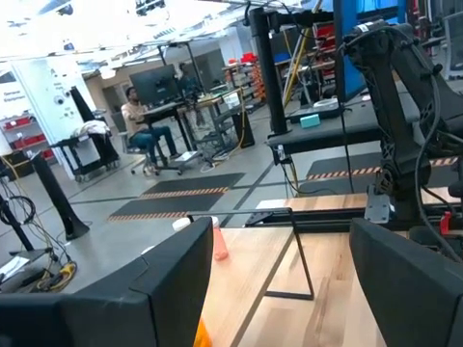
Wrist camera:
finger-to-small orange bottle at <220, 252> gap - 0.37 metres
